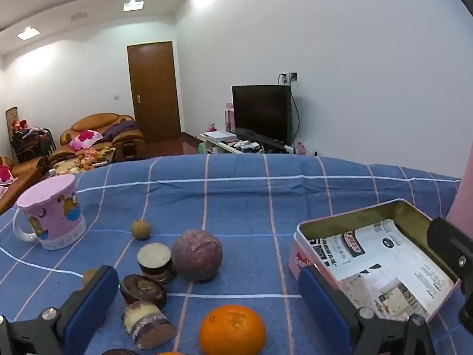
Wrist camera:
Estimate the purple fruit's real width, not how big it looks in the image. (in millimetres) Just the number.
46
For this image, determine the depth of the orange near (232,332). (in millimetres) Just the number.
122
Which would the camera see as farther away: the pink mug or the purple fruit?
pink mug
